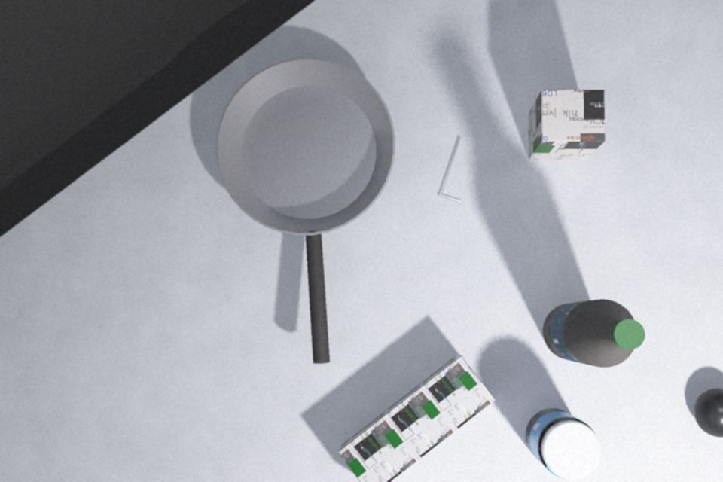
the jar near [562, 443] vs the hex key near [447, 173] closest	the jar
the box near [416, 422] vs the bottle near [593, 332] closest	the bottle
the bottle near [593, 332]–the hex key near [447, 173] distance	34.0 centimeters
